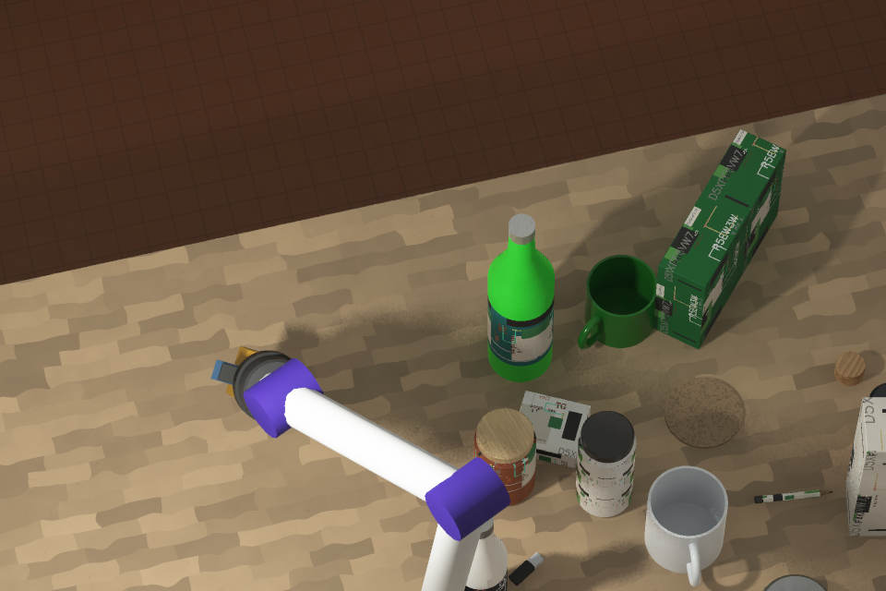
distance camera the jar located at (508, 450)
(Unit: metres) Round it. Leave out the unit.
4.0
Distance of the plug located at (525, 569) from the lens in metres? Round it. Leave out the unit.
4.0
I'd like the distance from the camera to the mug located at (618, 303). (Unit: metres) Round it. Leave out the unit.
4.2
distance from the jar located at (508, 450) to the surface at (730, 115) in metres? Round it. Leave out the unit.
1.5
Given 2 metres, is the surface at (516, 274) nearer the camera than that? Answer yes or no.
no
